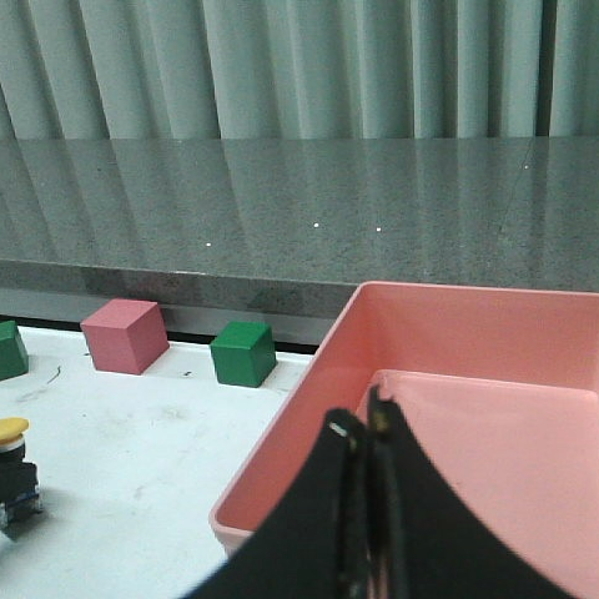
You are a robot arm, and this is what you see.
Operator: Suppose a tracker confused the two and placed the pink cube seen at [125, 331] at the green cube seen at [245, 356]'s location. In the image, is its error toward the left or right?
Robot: right
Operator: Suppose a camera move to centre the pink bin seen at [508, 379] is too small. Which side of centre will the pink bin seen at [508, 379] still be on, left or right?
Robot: right
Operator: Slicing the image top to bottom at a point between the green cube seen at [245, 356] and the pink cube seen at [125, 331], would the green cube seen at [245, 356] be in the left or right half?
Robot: right
